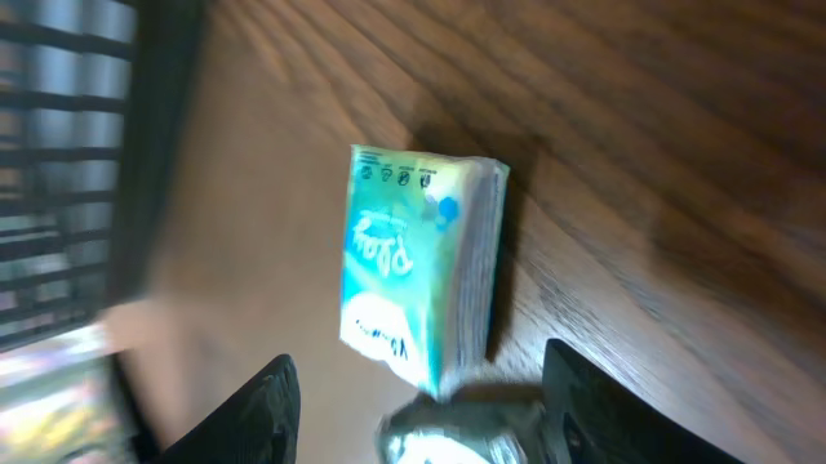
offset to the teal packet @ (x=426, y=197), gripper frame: 0.5cm to the right, then 2.9cm up, then 4.2cm forward
